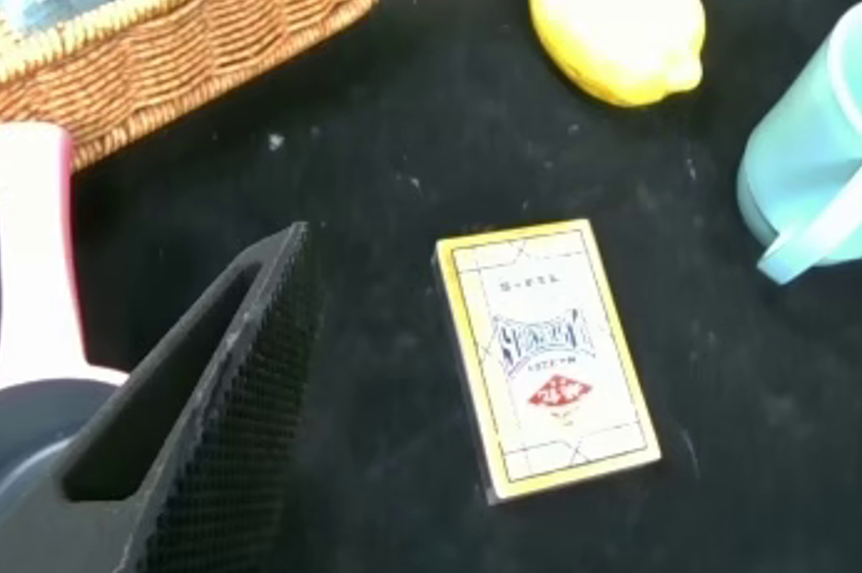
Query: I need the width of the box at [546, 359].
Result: Close to 6 centimetres.
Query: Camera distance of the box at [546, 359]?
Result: 29 centimetres or so.
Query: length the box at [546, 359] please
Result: Somewhere around 10 centimetres.
